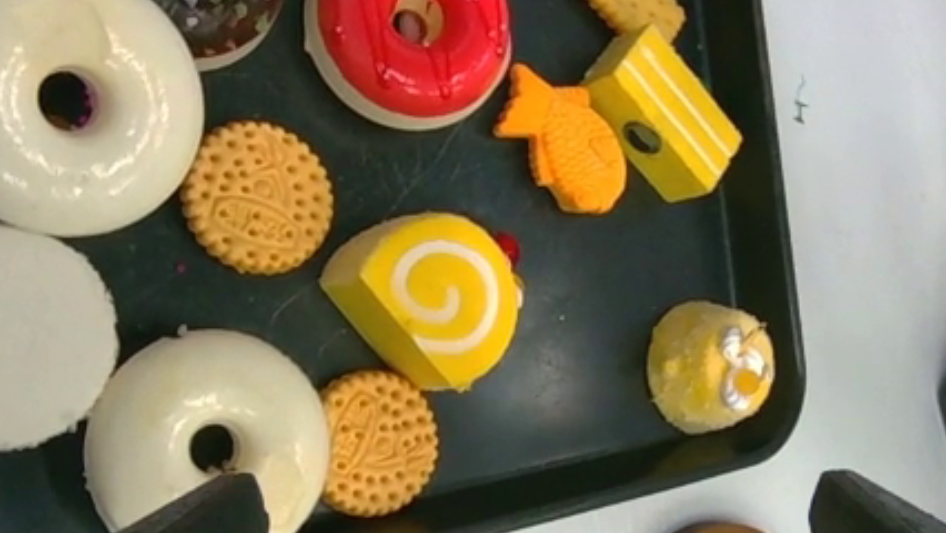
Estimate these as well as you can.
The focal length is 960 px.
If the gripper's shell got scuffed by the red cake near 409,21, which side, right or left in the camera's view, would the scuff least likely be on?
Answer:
right
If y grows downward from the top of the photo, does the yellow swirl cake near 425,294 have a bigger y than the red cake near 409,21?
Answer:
yes
